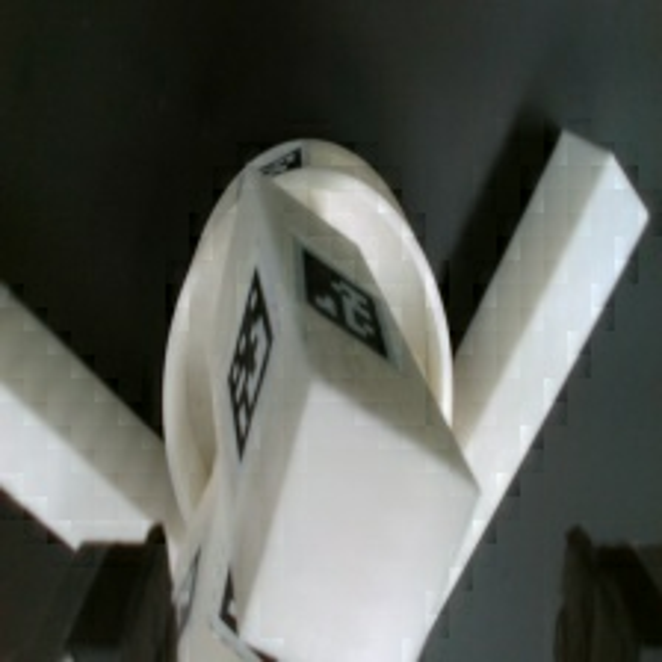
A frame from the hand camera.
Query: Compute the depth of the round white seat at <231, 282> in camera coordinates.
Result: 13.0 centimeters
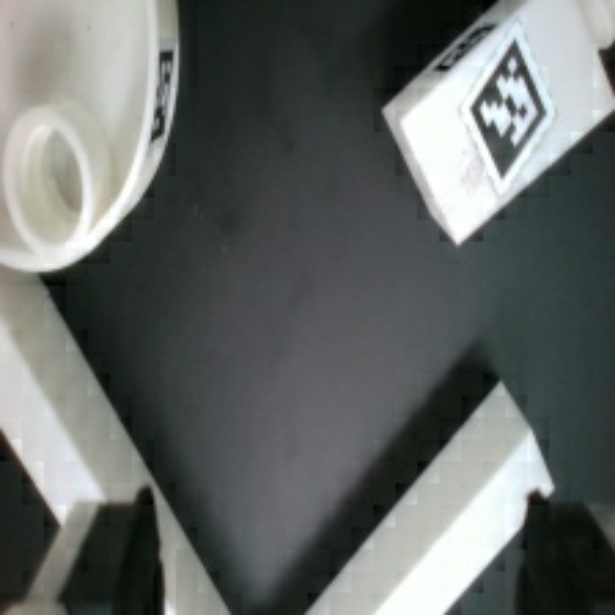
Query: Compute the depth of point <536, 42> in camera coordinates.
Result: 15.2 centimeters
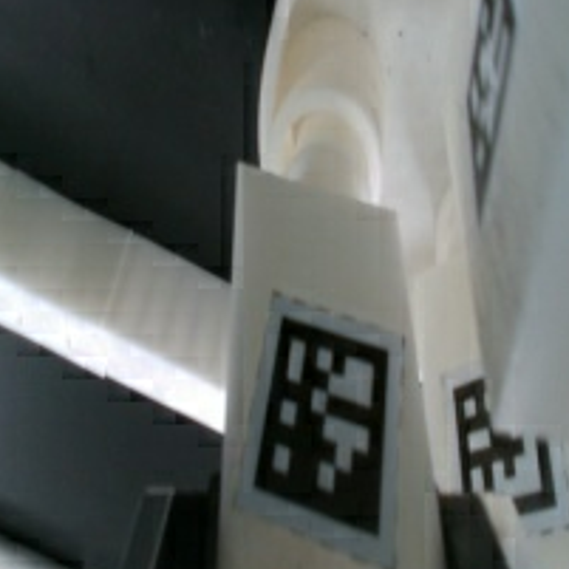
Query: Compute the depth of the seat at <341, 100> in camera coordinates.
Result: 12.1 centimeters
